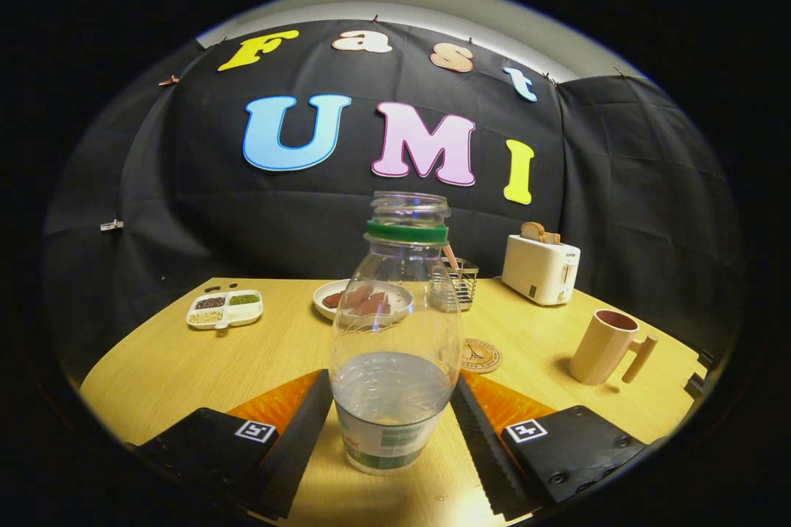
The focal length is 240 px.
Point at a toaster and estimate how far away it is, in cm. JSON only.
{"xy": [539, 269], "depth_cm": 51.5}
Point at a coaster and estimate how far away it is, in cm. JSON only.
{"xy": [480, 360], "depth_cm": 29.0}
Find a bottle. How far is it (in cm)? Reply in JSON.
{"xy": [398, 340], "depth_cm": 9.3}
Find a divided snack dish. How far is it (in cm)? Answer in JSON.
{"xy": [214, 317], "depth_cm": 31.1}
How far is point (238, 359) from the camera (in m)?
0.248
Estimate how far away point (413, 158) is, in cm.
62.7
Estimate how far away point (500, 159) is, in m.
0.742
